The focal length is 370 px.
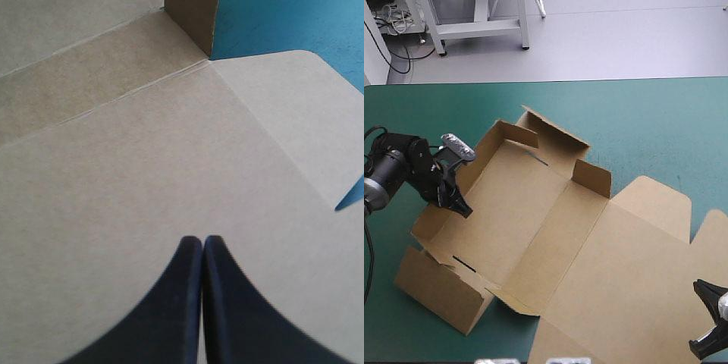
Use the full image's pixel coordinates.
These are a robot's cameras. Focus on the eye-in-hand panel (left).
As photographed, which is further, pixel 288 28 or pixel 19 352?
pixel 288 28

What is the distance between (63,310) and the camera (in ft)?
0.837

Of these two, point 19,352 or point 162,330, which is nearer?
point 162,330

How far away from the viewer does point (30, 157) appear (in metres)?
0.327

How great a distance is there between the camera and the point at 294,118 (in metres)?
0.349

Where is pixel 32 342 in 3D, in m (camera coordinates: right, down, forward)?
(-0.093, 0.100, 0.244)

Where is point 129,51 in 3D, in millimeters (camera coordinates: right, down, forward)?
(-57, -143, 406)

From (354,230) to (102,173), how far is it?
0.677 ft

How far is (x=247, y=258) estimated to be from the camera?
27.4cm

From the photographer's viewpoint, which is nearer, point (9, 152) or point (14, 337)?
point (14, 337)

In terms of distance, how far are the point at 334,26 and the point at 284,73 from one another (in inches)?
5.19

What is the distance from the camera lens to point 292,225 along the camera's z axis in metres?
0.290

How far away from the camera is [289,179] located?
0.314 m

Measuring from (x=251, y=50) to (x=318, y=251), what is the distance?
25.8 centimetres

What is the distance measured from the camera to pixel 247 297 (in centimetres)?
8.3

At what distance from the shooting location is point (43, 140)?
1.110ft

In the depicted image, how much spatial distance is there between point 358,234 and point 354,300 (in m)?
0.053
